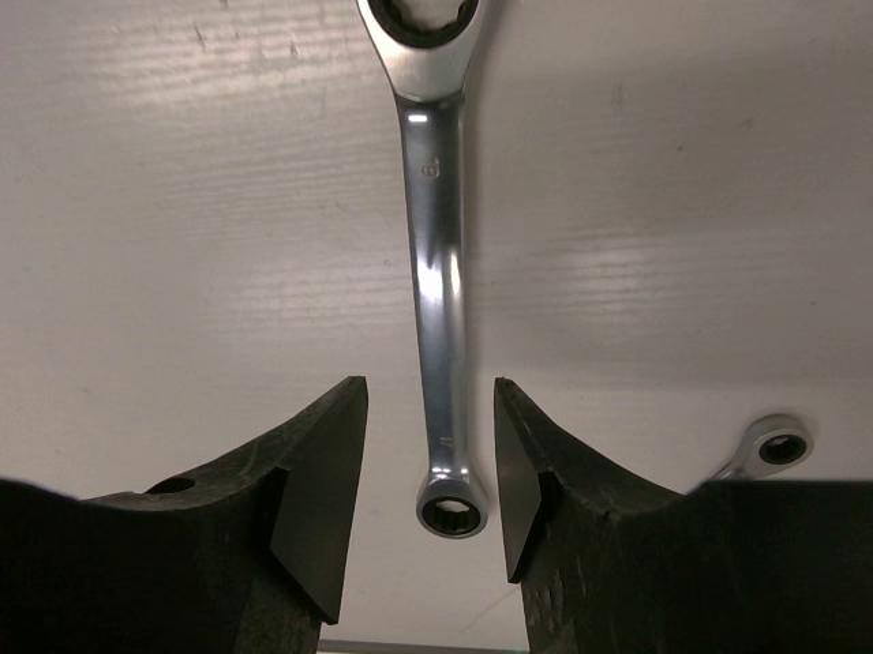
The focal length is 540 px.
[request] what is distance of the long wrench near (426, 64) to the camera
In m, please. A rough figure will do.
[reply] 0.14
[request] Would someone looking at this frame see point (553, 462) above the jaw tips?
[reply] no
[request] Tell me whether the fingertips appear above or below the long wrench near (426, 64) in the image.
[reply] below
